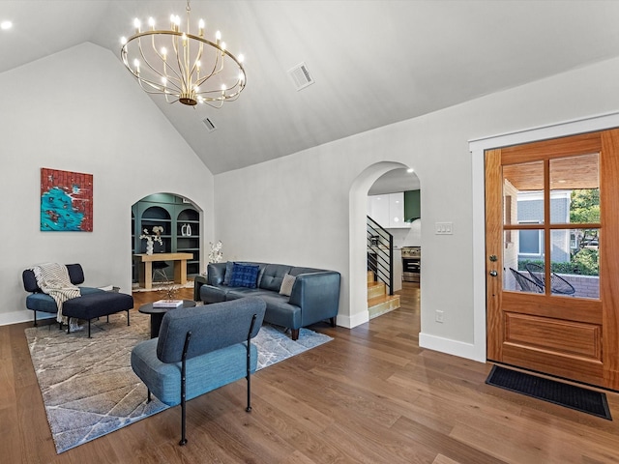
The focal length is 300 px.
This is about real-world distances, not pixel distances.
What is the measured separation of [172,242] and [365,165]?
690 centimetres

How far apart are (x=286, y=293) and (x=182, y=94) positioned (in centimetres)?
279

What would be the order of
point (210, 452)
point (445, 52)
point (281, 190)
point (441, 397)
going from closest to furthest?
point (210, 452) < point (441, 397) < point (445, 52) < point (281, 190)

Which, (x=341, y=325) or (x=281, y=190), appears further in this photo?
(x=281, y=190)

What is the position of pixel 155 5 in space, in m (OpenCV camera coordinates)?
(-1.97, -2.90, 3.89)

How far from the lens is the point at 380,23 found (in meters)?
2.87

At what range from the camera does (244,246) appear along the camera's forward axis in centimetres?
616

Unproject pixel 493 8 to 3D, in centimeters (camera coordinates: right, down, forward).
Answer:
(147, -179, 243)

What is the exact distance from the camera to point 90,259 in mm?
5297

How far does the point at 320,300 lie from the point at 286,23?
10.7 ft

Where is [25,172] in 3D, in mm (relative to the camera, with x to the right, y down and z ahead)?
(-4315, -904, 4625)

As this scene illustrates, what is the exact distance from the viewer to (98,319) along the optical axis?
4.73 meters

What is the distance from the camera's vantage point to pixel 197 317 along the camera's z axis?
1821 millimetres

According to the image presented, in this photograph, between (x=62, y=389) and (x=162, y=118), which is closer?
(x=62, y=389)

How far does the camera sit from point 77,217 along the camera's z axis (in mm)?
5113

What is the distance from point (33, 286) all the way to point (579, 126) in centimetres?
661

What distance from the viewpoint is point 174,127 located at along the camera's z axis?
20.7ft

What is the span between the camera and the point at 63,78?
16.2 ft

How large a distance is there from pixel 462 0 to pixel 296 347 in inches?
144

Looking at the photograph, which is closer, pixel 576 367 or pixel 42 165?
pixel 576 367

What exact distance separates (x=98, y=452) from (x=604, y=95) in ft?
14.6

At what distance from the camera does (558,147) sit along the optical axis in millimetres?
2711

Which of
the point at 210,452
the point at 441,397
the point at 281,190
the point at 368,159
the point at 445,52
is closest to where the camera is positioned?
the point at 210,452
